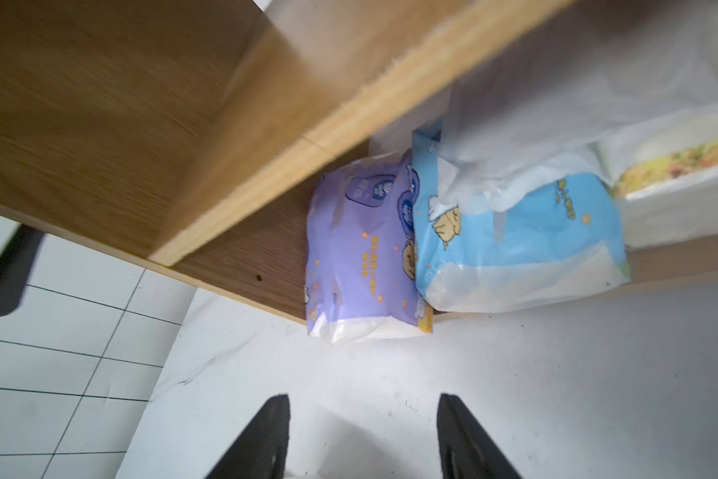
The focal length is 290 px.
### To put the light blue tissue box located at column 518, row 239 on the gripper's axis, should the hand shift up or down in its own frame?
Up

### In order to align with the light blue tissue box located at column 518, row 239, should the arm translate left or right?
Right

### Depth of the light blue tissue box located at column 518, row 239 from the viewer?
0.14 meters

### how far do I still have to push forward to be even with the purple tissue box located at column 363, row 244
0.12 meters

